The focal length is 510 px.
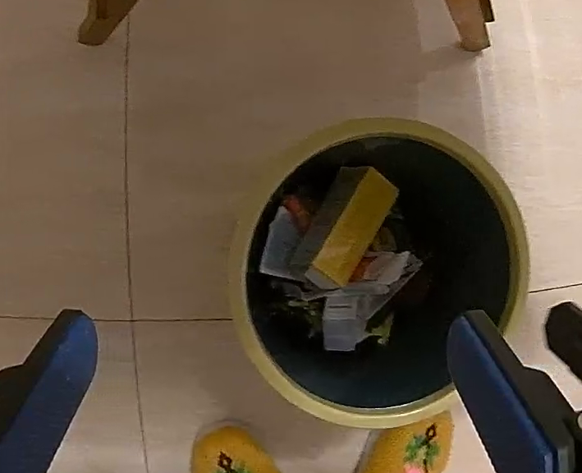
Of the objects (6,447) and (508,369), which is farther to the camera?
(508,369)

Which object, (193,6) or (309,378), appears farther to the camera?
(193,6)

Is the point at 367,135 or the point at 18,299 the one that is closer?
the point at 367,135

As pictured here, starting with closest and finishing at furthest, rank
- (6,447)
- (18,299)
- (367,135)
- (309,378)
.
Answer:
(6,447), (367,135), (309,378), (18,299)

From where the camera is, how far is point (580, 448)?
0.239ft

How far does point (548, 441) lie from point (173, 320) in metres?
0.54

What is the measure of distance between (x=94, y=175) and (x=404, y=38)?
41.4 centimetres

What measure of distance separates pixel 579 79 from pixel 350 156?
415mm

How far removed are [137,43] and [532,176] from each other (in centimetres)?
52.5

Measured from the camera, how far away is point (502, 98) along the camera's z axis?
1.952 feet

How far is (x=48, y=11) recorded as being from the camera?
0.55m

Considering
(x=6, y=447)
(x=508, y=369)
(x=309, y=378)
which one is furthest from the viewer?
(x=309, y=378)

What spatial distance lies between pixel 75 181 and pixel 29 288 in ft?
0.48

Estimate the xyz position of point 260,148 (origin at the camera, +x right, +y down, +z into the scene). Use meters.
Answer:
(-0.035, -0.102, 0.580)

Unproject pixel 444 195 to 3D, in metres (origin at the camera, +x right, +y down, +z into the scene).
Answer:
(0.135, -0.034, 0.430)

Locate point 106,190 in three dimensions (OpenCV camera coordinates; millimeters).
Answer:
(-217, -52, 569)

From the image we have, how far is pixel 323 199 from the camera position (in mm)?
481

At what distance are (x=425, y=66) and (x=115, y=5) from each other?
373 mm

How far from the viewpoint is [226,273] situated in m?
0.58

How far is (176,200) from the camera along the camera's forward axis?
0.57 m

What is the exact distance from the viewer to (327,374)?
439 mm

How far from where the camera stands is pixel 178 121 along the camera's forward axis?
0.57 meters

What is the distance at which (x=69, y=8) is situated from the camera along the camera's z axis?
1.820ft
